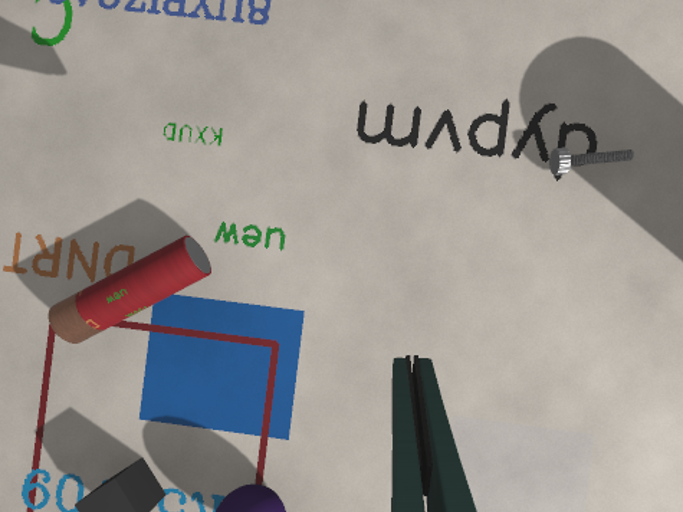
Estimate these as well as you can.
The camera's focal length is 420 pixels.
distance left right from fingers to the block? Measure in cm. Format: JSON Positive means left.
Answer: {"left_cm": 11.8}
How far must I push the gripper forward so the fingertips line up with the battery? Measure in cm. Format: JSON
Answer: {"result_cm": 7.8}
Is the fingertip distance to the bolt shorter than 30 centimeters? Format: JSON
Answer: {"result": true}
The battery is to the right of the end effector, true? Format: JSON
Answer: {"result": false}
